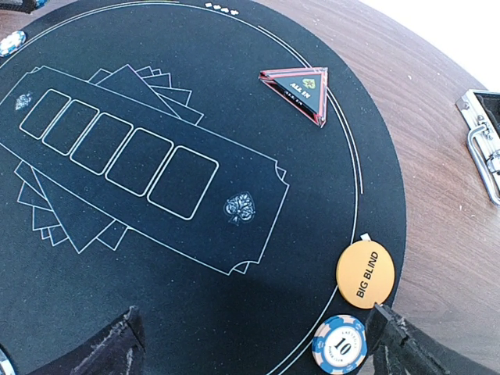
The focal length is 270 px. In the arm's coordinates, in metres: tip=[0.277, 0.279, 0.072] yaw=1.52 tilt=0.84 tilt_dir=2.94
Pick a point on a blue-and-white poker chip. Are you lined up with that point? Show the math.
Blue-and-white poker chip: pixel (339, 343)
Spot straight below the gripper: (241, 316)
Gap right in the image ≈ 0.061 m
Gap up in the image ≈ -0.022 m
Image right, in the arm's axes = (cos(yaw), sin(yaw)) = (cos(1.52), sin(1.52)) = (0.051, 0.999)
Image up, in the arm's axes = (-sin(yaw), cos(yaw)) = (-0.999, 0.051)
Move = gap right * image right + gap up * image up = 0.061 * (0.051, 0.999) + (-0.022) * (-0.999, 0.051) = (0.025, 0.060) m
Goal = tip + move = (0.277, 0.279) + (0.025, 0.060) = (0.302, 0.339) m
Distance to move = sqrt(0.025^2 + 0.060^2) = 0.065 m
Lined up (within 0.02 m)? 0.065 >= 0.02, so no
